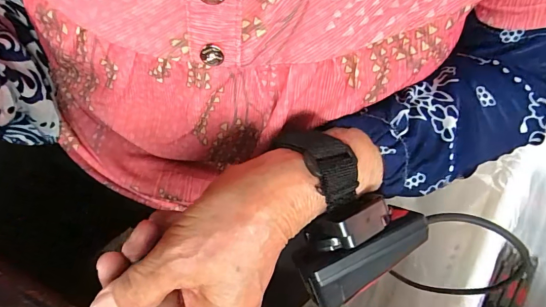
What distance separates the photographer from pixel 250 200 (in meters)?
0.167

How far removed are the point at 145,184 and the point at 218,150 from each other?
0.070 metres

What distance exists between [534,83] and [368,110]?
0.099m

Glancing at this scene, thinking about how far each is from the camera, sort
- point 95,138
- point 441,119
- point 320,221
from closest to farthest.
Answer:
1. point 320,221
2. point 441,119
3. point 95,138

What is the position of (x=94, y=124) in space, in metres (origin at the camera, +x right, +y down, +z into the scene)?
(-0.135, -0.022, 0.278)

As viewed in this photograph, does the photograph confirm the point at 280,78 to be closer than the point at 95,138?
Yes

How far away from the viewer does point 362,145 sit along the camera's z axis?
0.654 feet

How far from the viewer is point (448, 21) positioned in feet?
0.565

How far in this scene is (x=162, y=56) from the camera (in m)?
0.194

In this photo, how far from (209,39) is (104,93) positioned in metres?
0.087

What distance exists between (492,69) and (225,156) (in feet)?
0.588

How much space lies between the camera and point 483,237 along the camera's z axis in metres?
0.335

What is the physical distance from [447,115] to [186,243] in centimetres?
15.7

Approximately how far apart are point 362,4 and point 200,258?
132 millimetres

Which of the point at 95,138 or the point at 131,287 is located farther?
the point at 95,138

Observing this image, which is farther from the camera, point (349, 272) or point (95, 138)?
point (95, 138)

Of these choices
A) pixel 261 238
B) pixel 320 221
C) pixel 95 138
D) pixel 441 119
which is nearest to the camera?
pixel 261 238

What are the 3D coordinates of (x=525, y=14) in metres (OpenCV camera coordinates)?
(0.134, -0.074, 0.198)

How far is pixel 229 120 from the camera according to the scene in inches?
9.23

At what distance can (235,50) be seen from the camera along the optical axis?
19.0 centimetres

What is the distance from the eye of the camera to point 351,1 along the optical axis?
0.160m

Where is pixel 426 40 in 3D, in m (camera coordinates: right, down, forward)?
(0.074, -0.054, 0.180)

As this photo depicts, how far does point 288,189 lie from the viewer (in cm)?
17.3
